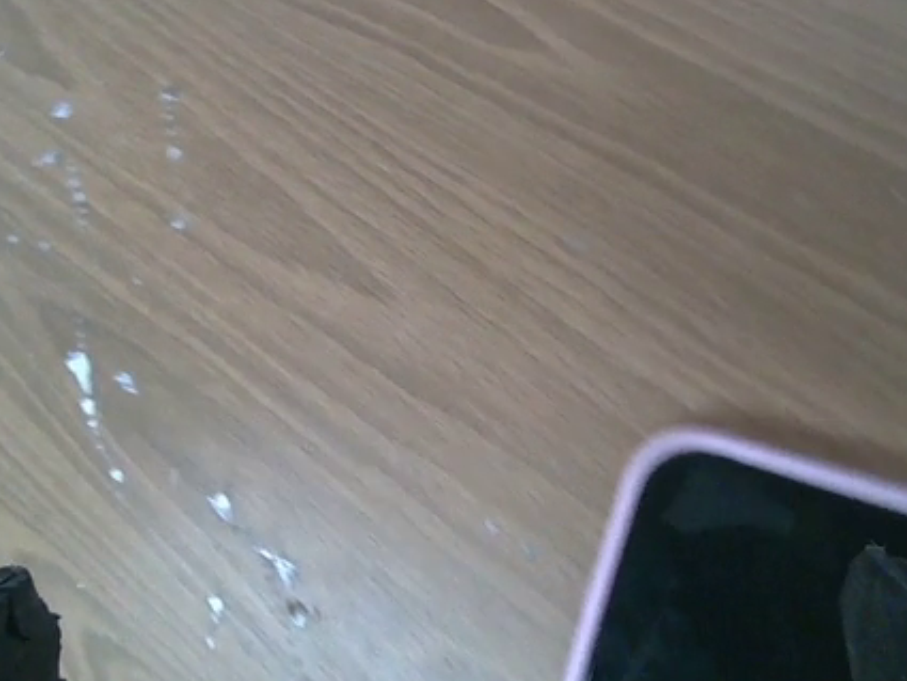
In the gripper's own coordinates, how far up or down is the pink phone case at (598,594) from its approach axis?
Down: 5.9 centimeters
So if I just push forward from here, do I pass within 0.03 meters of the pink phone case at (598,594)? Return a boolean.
False
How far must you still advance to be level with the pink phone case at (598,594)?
Roughly 6.3 centimeters
